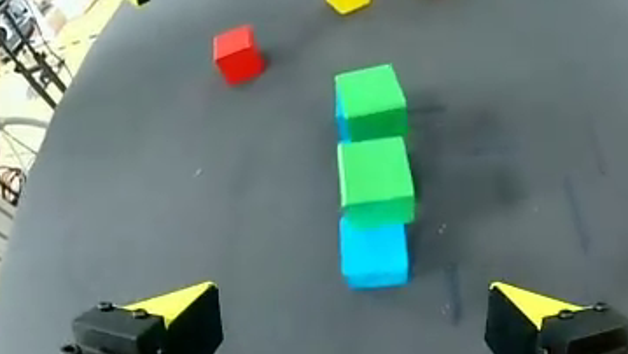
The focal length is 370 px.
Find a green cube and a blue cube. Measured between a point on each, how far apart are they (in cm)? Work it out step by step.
Green cube: pixel (376, 181), depth: about 15.3 cm
Blue cube: pixel (373, 254), depth: about 16.6 cm
Offset in the image plane: about 3.5 cm
Depth offset = 16.6 - 15.3 = 1.3 cm
Straight-line distance = sqrt(offset in the image plane^2 + depth offset^2) = sqrt(3.5^2 + 1.3^2) = 3.7 cm
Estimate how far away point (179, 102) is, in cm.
27.4
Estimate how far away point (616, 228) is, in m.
0.185
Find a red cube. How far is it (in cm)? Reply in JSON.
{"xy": [237, 53], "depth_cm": 25.9}
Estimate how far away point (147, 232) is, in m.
0.214
